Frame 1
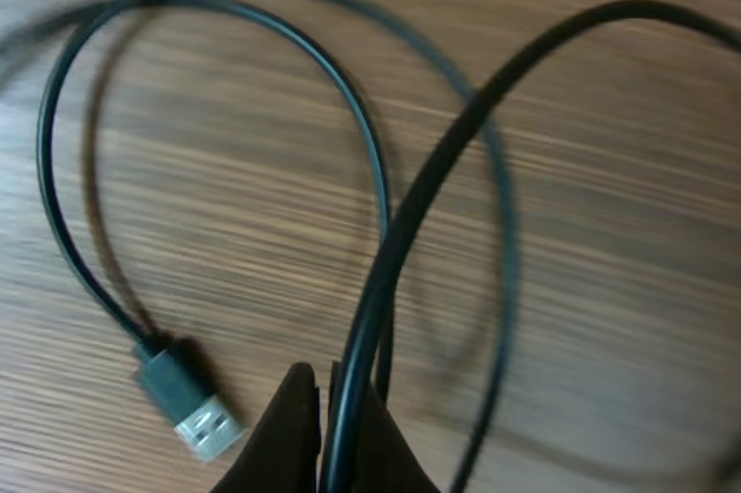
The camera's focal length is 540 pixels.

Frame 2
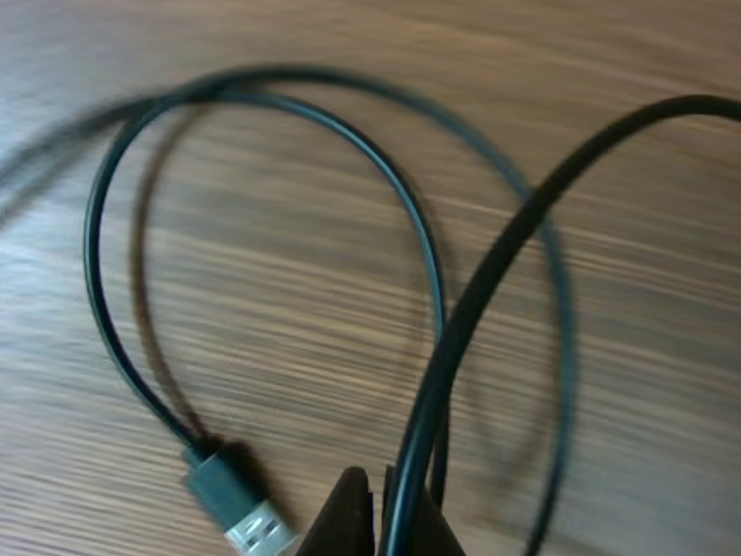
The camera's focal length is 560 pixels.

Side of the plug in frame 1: left.
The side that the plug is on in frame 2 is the left.
